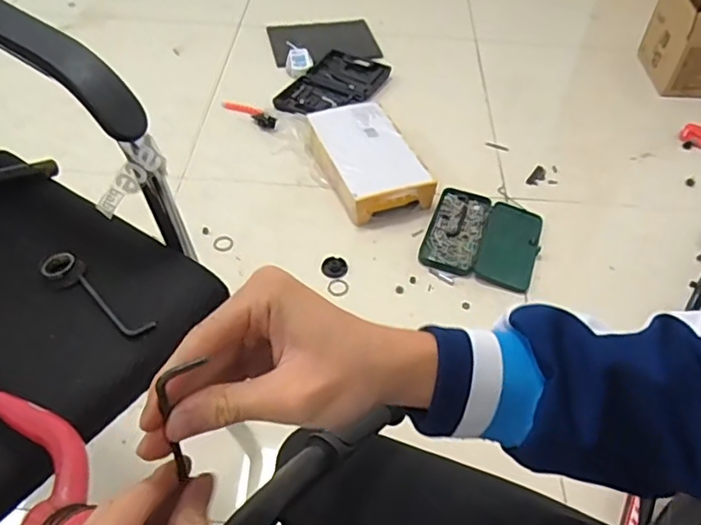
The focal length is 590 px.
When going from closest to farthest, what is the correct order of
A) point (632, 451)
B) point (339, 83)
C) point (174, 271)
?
point (632, 451)
point (174, 271)
point (339, 83)

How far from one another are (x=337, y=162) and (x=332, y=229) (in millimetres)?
161

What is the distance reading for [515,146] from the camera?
1.537 metres

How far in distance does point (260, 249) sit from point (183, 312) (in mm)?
666

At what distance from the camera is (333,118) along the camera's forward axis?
1.439 meters

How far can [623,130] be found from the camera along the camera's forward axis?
1.629m

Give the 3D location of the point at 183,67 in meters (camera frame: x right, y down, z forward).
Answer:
(-0.486, -0.570, 1.710)

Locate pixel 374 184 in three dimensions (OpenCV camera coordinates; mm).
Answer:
(54, -175, 1313)

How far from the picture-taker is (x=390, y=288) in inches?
48.09

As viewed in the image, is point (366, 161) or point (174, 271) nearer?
point (174, 271)

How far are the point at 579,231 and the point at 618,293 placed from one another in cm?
17.7

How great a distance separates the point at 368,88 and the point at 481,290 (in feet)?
2.438

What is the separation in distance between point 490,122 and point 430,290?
0.620 m

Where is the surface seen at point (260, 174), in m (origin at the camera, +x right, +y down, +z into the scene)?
(-0.223, -0.217, 1.442)

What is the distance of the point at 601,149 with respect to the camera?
1.563 metres

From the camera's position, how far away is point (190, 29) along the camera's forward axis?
5.680 ft

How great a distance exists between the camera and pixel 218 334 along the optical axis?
0.273m

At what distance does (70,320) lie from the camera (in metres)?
0.568

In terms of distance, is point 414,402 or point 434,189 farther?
point 434,189

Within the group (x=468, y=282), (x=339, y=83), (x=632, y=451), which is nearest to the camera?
(x=632, y=451)

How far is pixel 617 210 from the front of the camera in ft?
4.680

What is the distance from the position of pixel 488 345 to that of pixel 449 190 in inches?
43.82

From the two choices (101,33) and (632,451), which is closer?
(632,451)
